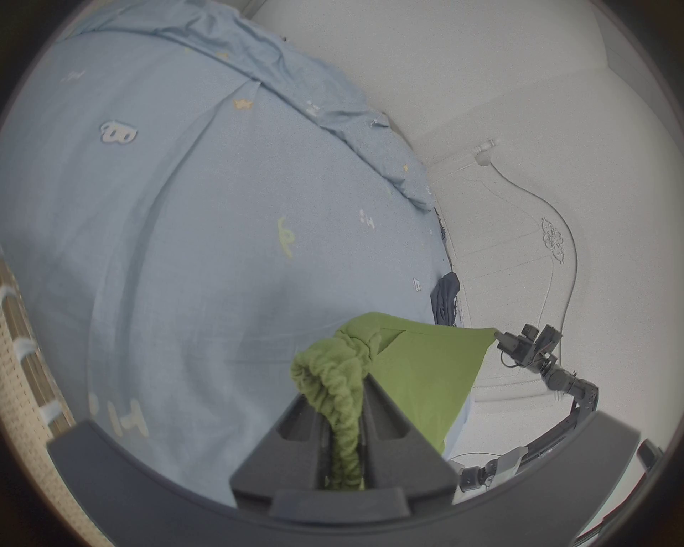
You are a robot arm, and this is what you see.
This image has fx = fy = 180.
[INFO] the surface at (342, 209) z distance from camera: 308 mm
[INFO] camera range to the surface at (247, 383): 133 mm
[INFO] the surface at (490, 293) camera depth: 737 mm
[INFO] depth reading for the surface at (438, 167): 1056 mm
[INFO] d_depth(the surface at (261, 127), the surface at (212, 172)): 63 mm
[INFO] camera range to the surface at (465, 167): 915 mm
